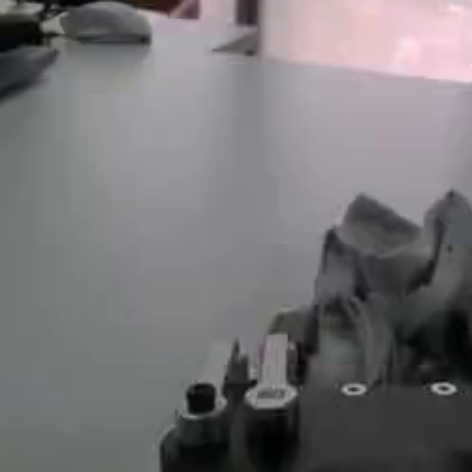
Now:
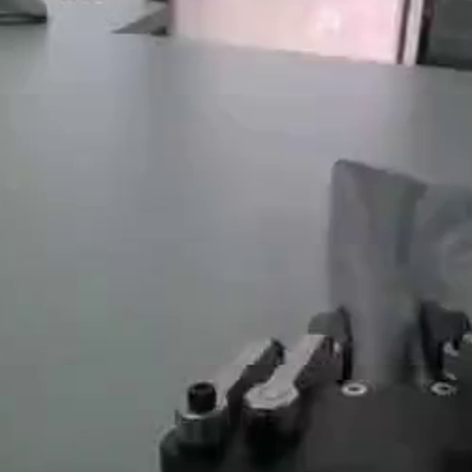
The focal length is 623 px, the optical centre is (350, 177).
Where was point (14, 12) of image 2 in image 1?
[121, 32]
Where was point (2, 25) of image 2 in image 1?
[111, 44]
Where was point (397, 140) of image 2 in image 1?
[471, 159]
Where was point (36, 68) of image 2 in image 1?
[140, 83]
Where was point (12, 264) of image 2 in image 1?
[119, 249]
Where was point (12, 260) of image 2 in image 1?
[119, 245]
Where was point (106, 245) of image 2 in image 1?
[200, 237]
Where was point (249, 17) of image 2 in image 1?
[332, 44]
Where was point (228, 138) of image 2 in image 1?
[313, 149]
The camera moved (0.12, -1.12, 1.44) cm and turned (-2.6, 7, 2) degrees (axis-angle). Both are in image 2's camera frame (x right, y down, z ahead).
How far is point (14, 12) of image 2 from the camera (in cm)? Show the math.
In image 1: (121, 32)
Lens distortion: small
With the camera's turn undone = (121, 32) rotated by (2.6, -7, -2) degrees = (21, 3)
Parallax in y = 3 - 12 = -9 px, too small to triangulate
Depth by eye ≈ 63.4 cm
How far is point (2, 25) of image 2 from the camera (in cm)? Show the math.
In image 1: (111, 44)
Lens distortion: small
With the camera's turn undone = (111, 44) rotated by (2.6, -7, -2) degrees = (10, 16)
Parallax in y = 16 - 25 = -9 px, too small to triangulate
Depth by eye ≈ 61.9 cm
